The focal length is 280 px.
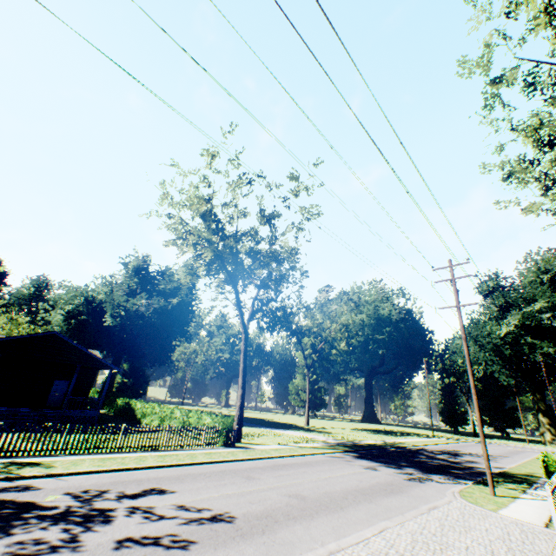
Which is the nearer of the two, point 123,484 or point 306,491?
point 123,484

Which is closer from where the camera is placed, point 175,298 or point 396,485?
point 396,485

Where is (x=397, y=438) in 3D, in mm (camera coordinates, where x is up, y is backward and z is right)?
(-21423, -37156, 15966)

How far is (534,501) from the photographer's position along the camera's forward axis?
1211 cm

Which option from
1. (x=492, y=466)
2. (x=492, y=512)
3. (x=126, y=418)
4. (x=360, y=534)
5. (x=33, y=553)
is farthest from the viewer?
(x=126, y=418)

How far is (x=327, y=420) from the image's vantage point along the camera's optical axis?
68.6 meters

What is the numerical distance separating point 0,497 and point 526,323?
212 ft

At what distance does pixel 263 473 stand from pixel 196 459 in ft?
12.0

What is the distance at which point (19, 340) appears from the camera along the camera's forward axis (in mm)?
20859

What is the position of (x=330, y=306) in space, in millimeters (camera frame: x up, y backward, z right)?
(-7909, -77875, 14723)

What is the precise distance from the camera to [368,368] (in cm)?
7450

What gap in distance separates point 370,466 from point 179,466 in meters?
11.4

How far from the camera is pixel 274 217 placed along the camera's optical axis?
21938 mm

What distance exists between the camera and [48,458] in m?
11.8

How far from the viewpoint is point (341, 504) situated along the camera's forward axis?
977 centimetres

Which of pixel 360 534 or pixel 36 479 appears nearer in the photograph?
pixel 360 534

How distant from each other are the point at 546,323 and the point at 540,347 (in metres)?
4.91

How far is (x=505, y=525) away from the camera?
9094 mm

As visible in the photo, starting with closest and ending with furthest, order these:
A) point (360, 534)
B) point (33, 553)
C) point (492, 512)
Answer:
point (33, 553) < point (360, 534) < point (492, 512)

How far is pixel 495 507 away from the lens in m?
10.7

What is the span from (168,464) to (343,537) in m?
8.75

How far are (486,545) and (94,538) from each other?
9928mm

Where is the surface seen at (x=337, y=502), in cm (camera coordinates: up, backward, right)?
(-800, -991, 212)
